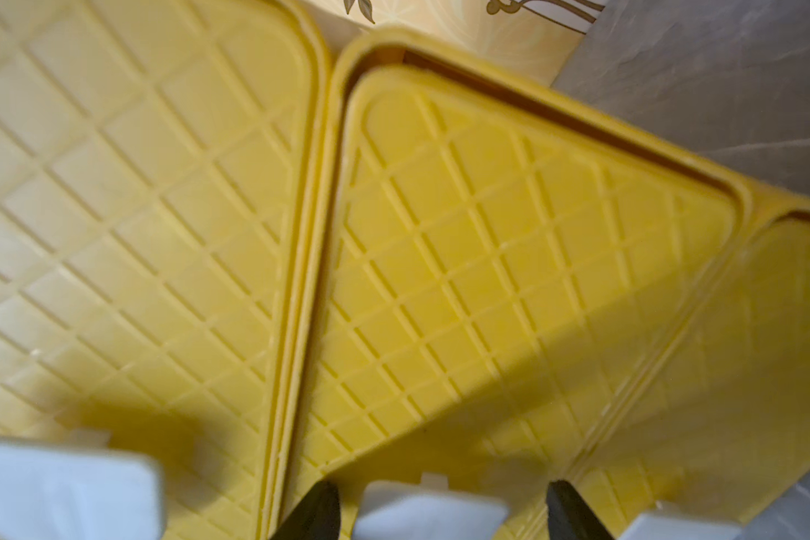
<question>What translation, sideways and vertical only, points the jaws at the yellow plastic drawer located at (108, 89)?</question>
<answer>5 cm to the left, then 9 cm up</answer>
